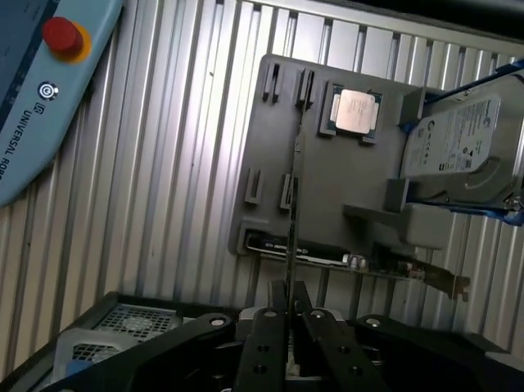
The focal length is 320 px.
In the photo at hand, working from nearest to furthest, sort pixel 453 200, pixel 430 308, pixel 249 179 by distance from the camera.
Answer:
pixel 453 200 < pixel 249 179 < pixel 430 308

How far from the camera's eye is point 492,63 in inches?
14.70

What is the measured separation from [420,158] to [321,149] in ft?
0.323

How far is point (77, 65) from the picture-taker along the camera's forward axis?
11.55 inches

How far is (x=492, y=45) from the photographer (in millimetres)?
370

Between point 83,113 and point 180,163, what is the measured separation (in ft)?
0.365

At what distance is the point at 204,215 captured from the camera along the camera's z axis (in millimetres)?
348

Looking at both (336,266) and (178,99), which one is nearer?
(336,266)

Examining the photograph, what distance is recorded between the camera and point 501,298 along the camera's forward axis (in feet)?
1.256

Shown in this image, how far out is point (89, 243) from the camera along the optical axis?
337 millimetres

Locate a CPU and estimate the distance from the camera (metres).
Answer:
[356,111], 0.334 metres

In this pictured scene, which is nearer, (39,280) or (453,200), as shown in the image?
(453,200)

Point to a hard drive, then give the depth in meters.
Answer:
(458, 147), 0.266 meters

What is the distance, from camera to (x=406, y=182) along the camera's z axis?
1.041 feet

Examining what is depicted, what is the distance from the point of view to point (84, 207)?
0.335 m

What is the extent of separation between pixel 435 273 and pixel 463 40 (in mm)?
280

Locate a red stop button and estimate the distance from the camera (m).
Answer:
(61, 36), 0.273 m

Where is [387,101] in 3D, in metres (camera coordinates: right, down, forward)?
(0.138, -0.108, 0.351)

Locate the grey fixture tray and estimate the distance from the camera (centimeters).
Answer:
(270, 147), 34.2 centimeters

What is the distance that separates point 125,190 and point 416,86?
1.121ft

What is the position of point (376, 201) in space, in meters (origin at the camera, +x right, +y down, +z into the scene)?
(0.126, 0.003, 0.354)

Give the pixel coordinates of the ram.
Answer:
(294, 205)
